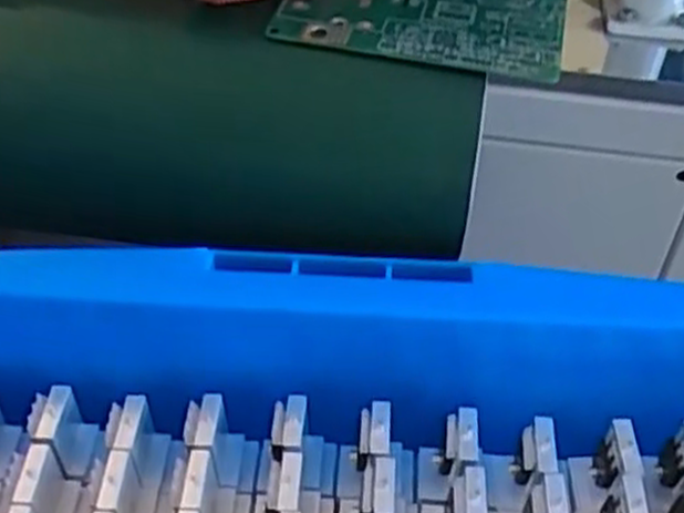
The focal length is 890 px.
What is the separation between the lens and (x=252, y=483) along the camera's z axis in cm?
37.2

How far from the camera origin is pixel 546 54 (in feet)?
1.230

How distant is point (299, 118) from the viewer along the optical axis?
0.387 m

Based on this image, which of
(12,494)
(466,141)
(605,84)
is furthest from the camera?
(605,84)

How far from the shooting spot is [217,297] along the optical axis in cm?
35.5

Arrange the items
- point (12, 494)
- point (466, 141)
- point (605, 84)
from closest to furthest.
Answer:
point (12, 494) → point (466, 141) → point (605, 84)

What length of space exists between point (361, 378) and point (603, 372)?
99 millimetres

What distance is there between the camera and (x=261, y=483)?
37.0cm

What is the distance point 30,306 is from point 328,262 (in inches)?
4.74

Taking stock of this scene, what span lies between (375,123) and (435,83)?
3.3 centimetres

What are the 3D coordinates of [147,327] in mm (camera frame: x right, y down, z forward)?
(-77, 28, 354)

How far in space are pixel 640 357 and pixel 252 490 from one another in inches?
6.61

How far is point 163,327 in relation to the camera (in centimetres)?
35.4

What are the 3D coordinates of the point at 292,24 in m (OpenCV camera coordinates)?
(-0.021, -0.099, 0.380)

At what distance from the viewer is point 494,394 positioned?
14.30 inches

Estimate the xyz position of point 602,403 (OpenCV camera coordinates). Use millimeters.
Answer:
(109, 61, 366)

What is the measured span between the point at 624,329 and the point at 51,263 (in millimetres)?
230

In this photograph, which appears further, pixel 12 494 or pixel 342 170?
pixel 342 170

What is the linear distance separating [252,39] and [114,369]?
0.491 ft

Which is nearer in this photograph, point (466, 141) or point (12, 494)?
point (12, 494)

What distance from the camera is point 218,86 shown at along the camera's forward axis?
38.3 centimetres

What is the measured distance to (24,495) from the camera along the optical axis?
1.105 ft

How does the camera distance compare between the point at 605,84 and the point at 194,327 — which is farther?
the point at 605,84
